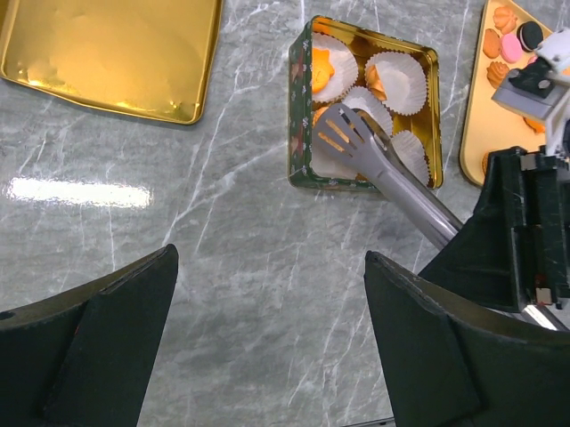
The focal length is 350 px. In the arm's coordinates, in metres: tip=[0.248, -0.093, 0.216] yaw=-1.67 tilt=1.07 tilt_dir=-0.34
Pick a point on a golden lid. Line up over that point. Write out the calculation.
Golden lid: at (108, 53)
Going straight down, the gripper lands at: (194, 259)
Gap right in the picture ≈ -0.090 m
Gap up in the picture ≈ 0.189 m
Picture right, in the arm's axes = (cos(yaw), sin(yaw)) = (cos(-1.67), sin(-1.67)) = (-0.099, -0.995)
Picture up, in the arm's axes = (-sin(yaw), cos(yaw)) = (0.995, -0.099)
Move = gap right × picture right + gap up × picture up = -0.090 × (-0.099, -0.995) + 0.189 × (0.995, -0.099) = (0.197, 0.071) m
Target = tip + move = (0.248, -0.093) + (0.197, 0.071) = (0.445, -0.022) m
Distance to move = √(0.197² + 0.071²) = 0.209 m
Lined up before the move (within 0.02 m)? 0.209 ≥ 0.02, so no
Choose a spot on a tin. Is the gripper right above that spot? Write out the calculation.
Tin: at (298, 116)
Going straight down, the gripper lands at: (194, 259)
Gap right in the picture ≈ 0.093 m
Gap up in the picture ≈ 0.148 m
Picture right, in the arm's axes = (cos(yaw), sin(yaw)) = (cos(-1.67), sin(-1.67)) = (-0.099, -0.995)
Picture up, in the arm's axes = (-sin(yaw), cos(yaw)) = (0.995, -0.099)
Move = gap right × picture right + gap up × picture up = 0.093 × (-0.099, -0.995) + 0.148 × (0.995, -0.099) = (0.138, -0.107) m
Target = tip + move = (0.248, -0.093) + (0.138, -0.107) = (0.386, -0.200) m
Distance to move = √(0.138² + (-0.107)²) = 0.175 m
Lined up (within 0.02 m)? 0.175 ≥ 0.02, so no
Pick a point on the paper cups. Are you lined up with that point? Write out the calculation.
Paper cups: at (401, 75)
Going straight down, the gripper lands at: (194, 259)
Gap right in the picture ≈ 0.236 m
Gap up in the picture ≈ 0.233 m
Picture right, in the arm's axes = (cos(yaw), sin(yaw)) = (cos(-1.67), sin(-1.67)) = (-0.099, -0.995)
Picture up, in the arm's axes = (-sin(yaw), cos(yaw)) = (0.995, -0.099)
Move = gap right × picture right + gap up × picture up = 0.236 × (-0.099, -0.995) + 0.233 × (0.995, -0.099) = (0.208, -0.258) m
Target = tip + move = (0.248, -0.093) + (0.208, -0.258) = (0.456, -0.351) m
Distance to move = √(0.208² + (-0.258)²) = 0.331 m
Lined up (within 0.02 m)? 0.331 ≥ 0.02, so no
